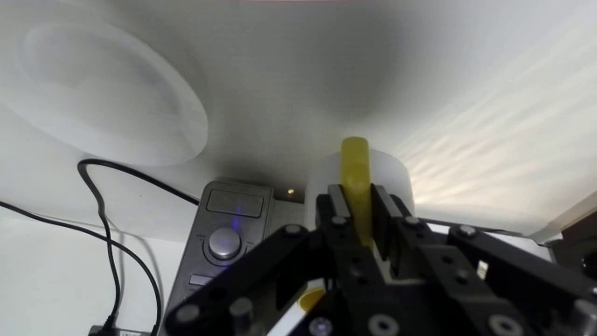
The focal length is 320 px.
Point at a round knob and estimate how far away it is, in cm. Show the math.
Position in the image: (225, 239)
Edge pixels: (224, 227), (224, 260)
Size in pixels = 260 - 227 = 33 px
Physical size ≈ 3.1 cm
Depth = focal length * physical size / size in pixels = 320 * 3.1 / 33 = 30.1 cm
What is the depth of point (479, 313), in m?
0.073
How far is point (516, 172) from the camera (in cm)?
31.1
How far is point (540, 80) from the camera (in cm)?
22.1
